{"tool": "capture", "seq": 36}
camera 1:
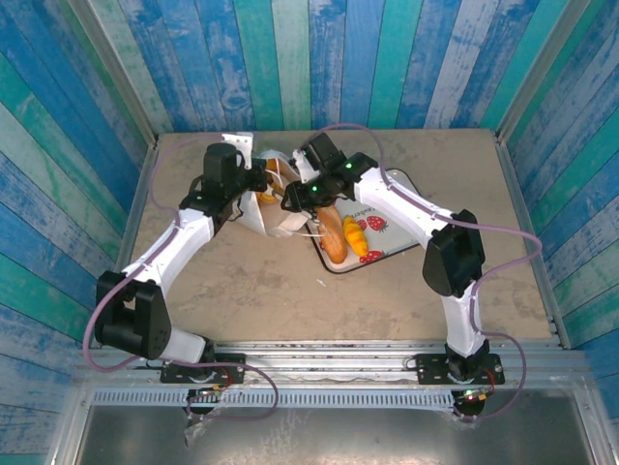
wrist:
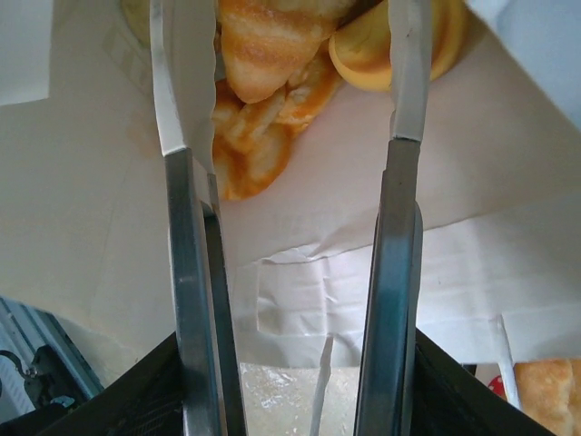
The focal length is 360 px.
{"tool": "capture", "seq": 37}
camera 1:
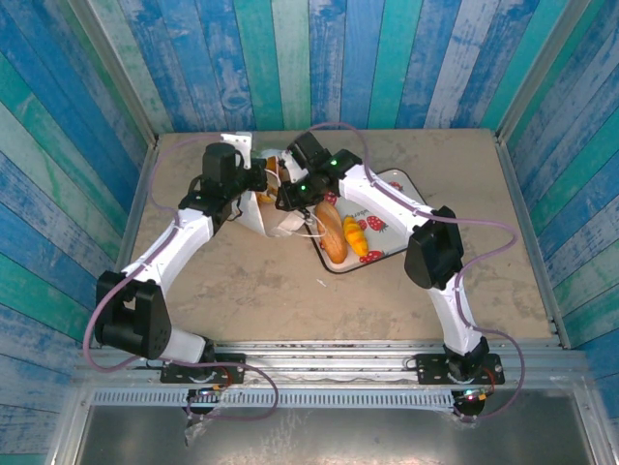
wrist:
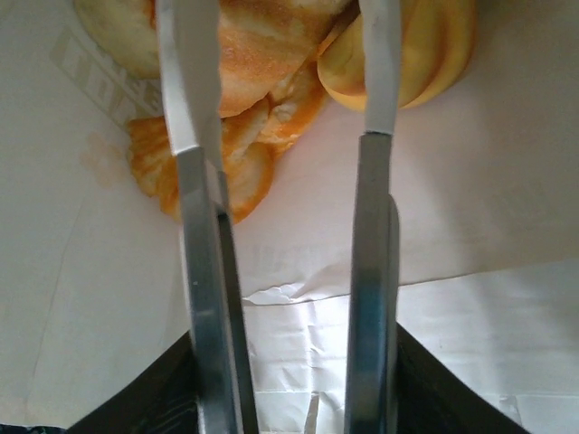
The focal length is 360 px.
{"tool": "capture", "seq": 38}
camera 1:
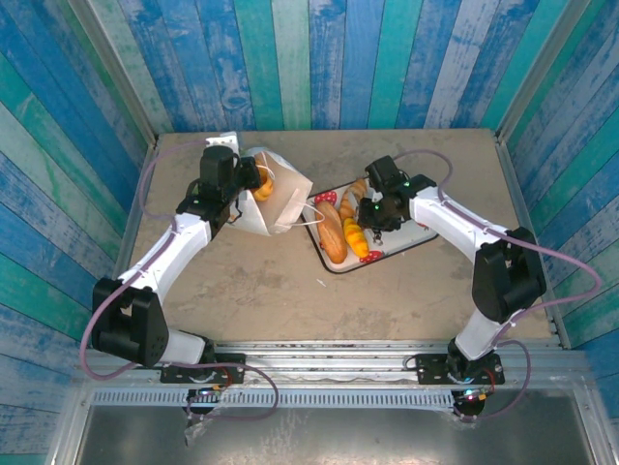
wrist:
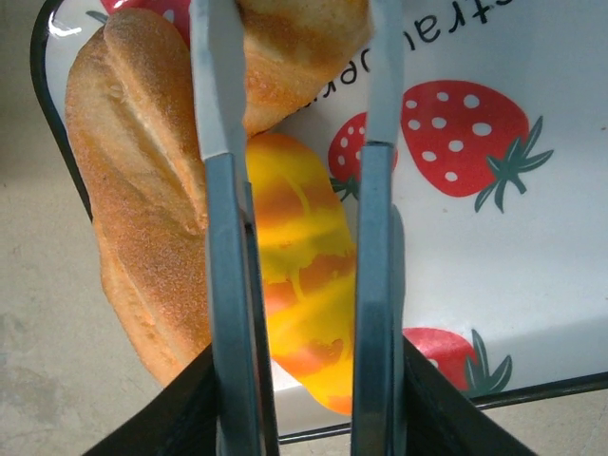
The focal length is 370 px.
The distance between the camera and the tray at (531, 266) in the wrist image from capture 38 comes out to 6 in.
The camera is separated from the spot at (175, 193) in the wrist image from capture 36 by 3 in.
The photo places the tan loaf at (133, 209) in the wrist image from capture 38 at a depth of 6 in.
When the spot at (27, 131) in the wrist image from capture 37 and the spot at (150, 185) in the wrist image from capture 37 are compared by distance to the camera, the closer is the spot at (27, 131) in the wrist image from capture 37.
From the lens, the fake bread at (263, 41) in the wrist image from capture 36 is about 7 in away.
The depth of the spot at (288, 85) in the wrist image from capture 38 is 6 in.
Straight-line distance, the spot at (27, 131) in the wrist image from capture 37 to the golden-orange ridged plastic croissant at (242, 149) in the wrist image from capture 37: 3 in.
